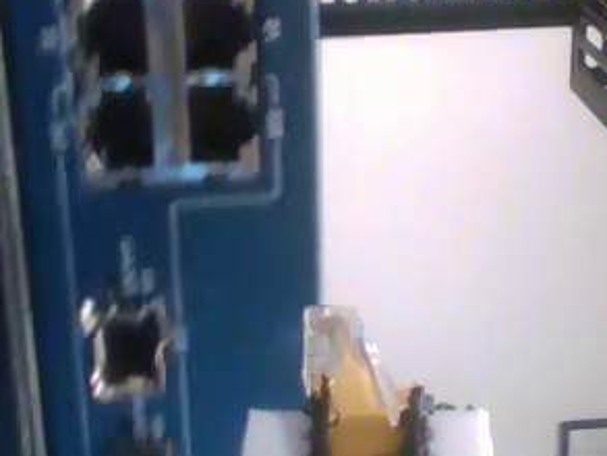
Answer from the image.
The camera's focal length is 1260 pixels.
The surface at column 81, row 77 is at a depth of 0.179 metres.
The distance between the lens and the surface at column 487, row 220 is 2.774 metres.
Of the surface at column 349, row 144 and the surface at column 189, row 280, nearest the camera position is the surface at column 189, row 280.
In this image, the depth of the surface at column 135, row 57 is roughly 0.178 metres.
